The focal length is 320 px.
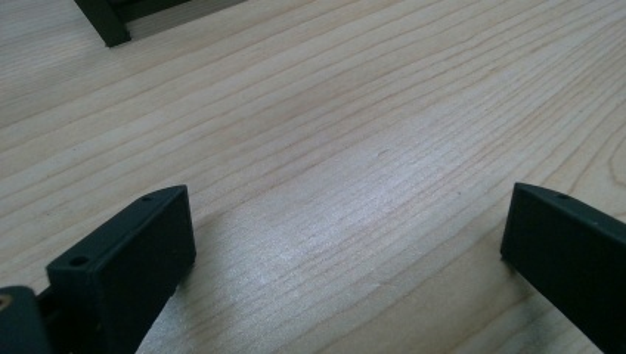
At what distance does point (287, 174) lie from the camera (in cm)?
13.1

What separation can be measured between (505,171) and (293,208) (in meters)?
0.088

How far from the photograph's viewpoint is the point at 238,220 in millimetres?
122

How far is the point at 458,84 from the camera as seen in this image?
153 millimetres

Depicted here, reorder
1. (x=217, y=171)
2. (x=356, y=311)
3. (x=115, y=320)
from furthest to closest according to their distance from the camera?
1. (x=217, y=171)
2. (x=356, y=311)
3. (x=115, y=320)

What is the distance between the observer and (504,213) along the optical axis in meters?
0.123

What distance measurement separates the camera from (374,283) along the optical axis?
0.111 metres

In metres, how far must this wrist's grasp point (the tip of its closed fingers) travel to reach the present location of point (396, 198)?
0.026

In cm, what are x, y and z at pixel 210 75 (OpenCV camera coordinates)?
(-5.0, -4.9, 15.6)

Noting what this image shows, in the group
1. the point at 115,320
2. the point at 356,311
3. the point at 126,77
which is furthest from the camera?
the point at 126,77

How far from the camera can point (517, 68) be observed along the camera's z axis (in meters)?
0.157

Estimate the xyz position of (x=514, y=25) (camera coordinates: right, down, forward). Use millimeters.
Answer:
(109, -82, 172)

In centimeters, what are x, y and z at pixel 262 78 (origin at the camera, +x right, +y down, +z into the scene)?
(-2.5, -4.8, 15.5)

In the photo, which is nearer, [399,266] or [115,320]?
[115,320]

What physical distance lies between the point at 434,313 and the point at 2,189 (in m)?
0.172

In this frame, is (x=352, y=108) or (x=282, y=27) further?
(x=282, y=27)

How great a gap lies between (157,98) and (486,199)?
0.493 ft

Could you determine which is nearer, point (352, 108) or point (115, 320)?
point (115, 320)

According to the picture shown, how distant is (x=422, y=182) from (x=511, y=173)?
0.123 ft

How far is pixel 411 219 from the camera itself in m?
0.122

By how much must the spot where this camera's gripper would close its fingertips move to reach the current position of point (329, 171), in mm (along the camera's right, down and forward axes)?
(-3, -10, 18)

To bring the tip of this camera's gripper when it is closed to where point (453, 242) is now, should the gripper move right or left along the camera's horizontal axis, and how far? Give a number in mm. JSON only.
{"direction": "right", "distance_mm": 42}

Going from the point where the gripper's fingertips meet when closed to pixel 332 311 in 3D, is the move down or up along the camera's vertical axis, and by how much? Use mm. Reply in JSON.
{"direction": "down", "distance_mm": 38}

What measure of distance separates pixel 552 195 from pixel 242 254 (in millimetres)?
96

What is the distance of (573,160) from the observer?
0.133 metres

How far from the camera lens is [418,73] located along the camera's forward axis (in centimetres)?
15.6

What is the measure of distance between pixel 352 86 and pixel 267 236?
81 mm
